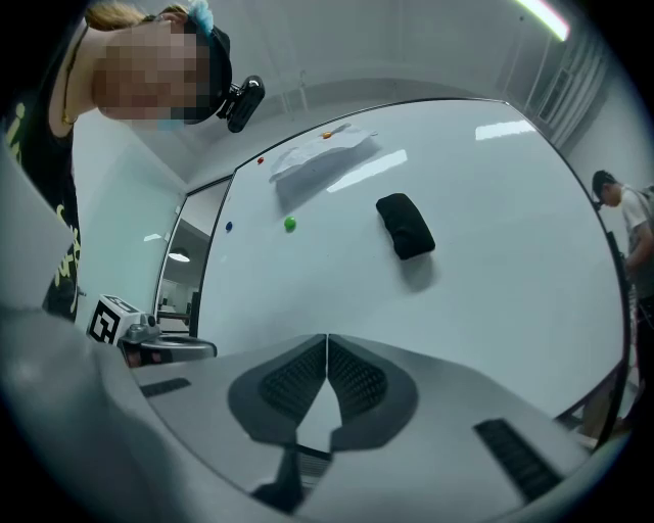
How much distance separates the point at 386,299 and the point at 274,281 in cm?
22.5

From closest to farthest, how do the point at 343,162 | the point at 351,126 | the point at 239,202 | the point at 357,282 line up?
the point at 357,282 → the point at 343,162 → the point at 351,126 → the point at 239,202

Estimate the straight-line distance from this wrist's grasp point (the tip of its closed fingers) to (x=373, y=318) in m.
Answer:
0.148

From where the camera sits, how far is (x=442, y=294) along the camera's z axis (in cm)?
19.5

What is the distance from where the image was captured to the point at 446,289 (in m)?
0.195

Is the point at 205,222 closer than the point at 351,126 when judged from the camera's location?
No

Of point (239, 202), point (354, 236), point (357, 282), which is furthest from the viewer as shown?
point (239, 202)

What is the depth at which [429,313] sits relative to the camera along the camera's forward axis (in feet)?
0.640

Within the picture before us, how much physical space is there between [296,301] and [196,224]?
7.061 ft

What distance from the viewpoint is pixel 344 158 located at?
36.0 centimetres

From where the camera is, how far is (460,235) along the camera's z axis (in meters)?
0.207

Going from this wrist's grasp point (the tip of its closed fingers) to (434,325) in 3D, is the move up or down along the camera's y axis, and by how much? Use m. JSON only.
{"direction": "down", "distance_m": 0.044}

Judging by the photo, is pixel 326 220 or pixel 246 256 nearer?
pixel 326 220

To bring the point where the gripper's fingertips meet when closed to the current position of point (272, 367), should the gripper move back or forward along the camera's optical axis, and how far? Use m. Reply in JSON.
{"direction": "back", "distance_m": 0.053}

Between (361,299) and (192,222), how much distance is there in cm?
225.2

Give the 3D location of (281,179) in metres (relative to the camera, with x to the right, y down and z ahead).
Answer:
(-0.136, -0.244, 0.431)

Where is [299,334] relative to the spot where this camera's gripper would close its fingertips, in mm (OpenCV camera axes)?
(-40, 83, 152)

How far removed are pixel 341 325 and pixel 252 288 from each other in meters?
0.221

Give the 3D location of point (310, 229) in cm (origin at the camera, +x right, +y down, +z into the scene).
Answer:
(-3.4, -6.4, 32.5)

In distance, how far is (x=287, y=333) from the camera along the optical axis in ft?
0.881

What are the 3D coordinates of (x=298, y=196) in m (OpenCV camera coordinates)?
(-0.069, -0.159, 0.374)

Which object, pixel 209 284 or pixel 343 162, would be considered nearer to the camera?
pixel 343 162

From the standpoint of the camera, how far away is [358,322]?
0.231 m

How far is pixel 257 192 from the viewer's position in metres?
0.460

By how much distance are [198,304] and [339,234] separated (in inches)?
19.24

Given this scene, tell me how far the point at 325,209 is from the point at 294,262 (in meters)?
0.131

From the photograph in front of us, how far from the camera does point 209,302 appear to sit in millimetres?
385
